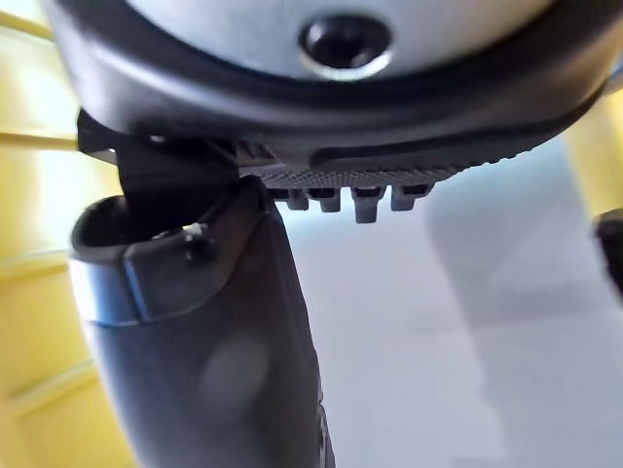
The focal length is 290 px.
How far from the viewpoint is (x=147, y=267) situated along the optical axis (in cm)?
5.0

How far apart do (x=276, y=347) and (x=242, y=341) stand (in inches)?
0.41

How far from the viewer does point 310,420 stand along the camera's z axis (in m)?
0.082

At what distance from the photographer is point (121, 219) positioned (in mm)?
63

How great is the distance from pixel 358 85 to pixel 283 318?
5.2 cm

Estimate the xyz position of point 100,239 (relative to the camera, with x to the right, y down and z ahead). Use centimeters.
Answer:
(-4.3, 0.0, 5.9)

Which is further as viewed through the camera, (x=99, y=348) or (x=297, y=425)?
(x=297, y=425)

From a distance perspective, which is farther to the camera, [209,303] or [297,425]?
[297,425]

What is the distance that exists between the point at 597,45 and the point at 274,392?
0.089 meters

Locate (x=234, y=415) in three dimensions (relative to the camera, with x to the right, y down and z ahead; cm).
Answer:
(-1.7, 3.6, 6.1)

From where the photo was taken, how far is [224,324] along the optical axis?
56 millimetres

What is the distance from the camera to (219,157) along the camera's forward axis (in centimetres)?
6.5

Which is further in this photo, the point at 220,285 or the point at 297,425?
the point at 297,425

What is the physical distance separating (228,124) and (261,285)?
3.3 cm

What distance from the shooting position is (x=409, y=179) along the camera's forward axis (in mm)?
87

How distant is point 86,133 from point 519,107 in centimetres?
8.7

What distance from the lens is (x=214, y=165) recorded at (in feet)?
0.209

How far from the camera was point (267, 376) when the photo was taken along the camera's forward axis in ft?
0.211

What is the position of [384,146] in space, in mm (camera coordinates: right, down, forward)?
(14, -20, 63)

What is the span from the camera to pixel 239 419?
0.062m
